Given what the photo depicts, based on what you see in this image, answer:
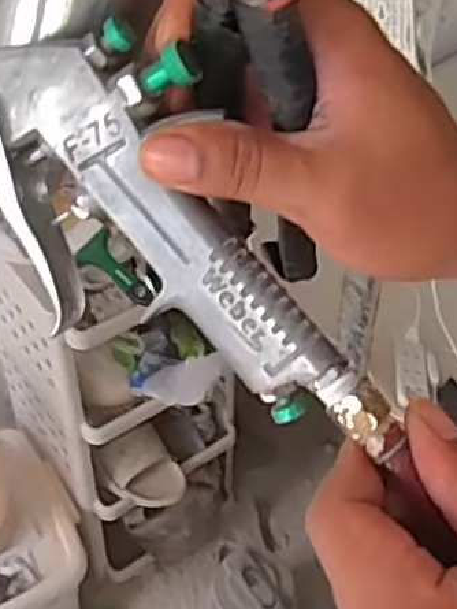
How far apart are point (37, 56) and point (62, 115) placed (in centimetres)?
2.2

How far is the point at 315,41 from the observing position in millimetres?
229

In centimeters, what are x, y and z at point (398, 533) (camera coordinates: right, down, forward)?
(4.7, 6.3, 22.8)

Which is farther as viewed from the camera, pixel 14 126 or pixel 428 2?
pixel 428 2

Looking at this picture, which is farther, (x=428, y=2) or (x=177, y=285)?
(x=428, y=2)

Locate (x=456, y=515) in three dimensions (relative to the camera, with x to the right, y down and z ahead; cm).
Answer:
(6.5, 5.9, 23.4)

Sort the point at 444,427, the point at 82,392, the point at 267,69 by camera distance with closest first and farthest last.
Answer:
1. the point at 267,69
2. the point at 444,427
3. the point at 82,392

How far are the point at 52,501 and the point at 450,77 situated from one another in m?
1.111

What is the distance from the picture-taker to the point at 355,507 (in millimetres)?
233

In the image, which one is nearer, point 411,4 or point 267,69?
point 267,69

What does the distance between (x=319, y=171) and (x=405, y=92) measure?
35 millimetres

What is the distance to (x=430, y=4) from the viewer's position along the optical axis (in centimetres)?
87.1

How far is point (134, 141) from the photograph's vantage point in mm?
245

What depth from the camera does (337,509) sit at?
234 millimetres

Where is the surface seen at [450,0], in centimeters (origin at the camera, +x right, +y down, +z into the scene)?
(25.3, -34.7, 88.1)

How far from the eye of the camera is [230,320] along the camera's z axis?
25.1 cm

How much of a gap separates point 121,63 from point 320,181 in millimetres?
78

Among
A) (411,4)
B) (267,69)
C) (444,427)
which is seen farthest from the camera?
(411,4)

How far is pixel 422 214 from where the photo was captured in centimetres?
23.9

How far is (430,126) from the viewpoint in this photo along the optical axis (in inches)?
9.24

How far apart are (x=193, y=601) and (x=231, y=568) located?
251mm

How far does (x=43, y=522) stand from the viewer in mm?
1316

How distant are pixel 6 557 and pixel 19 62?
45.99 inches
